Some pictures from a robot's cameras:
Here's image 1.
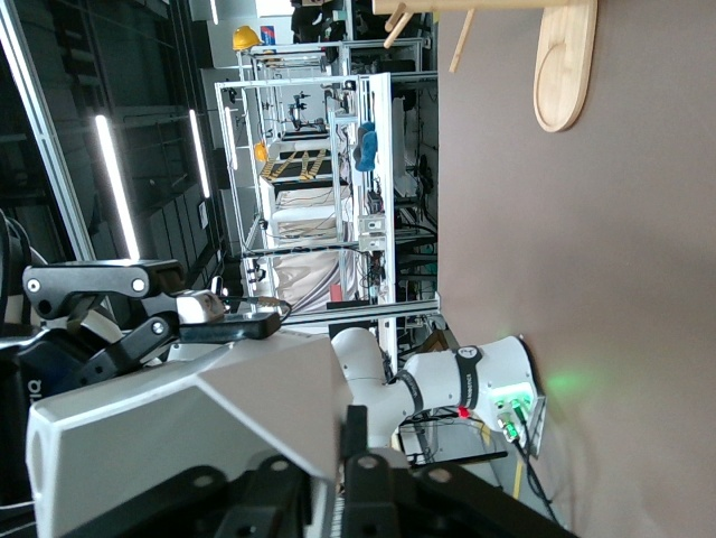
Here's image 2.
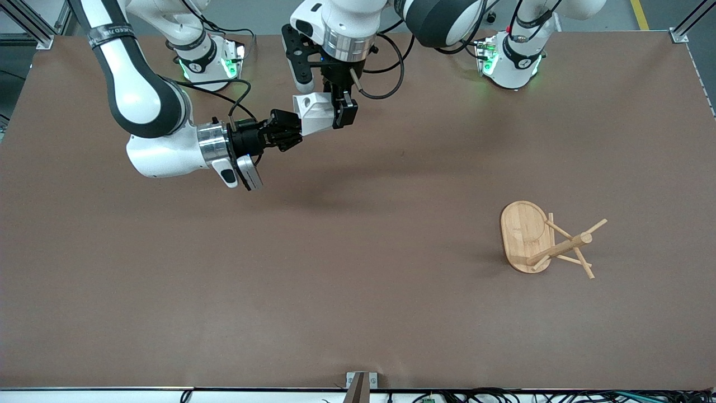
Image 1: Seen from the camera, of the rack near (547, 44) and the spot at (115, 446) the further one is the rack near (547, 44).
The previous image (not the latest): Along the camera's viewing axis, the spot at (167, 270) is two hundred thirty millimetres out.
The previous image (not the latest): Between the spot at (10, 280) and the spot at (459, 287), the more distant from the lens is the spot at (459, 287).
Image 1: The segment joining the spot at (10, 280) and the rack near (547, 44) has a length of seven hundred sixty-two millimetres.
